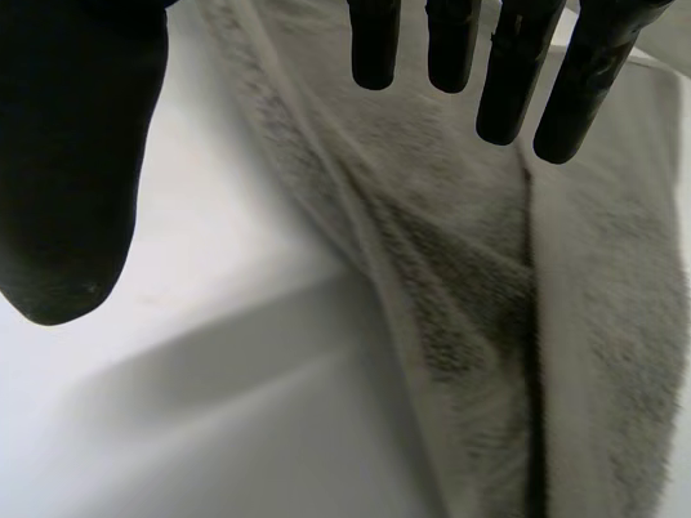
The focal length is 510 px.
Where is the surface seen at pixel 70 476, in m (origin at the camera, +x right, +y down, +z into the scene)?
(-0.109, 0.086, 0.201)

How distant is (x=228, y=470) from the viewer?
208 millimetres

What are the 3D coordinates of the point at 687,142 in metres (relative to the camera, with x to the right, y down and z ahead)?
(0.308, -0.105, 0.446)

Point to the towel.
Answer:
(489, 340)

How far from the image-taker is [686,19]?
1.869 feet

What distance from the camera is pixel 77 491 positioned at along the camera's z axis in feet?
0.65

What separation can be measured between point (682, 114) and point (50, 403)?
1.852 feet

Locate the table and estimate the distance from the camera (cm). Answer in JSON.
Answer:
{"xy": [181, 442], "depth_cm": 21.6}

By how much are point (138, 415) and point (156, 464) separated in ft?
0.07

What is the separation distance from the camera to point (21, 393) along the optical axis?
216 millimetres

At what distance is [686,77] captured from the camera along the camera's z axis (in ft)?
1.88

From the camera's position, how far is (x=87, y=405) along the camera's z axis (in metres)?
0.22

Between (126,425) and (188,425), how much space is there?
0.03 meters

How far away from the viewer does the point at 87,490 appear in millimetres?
200

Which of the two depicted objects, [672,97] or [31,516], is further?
[672,97]

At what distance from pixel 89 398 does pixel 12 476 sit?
38mm

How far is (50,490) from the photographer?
0.20m
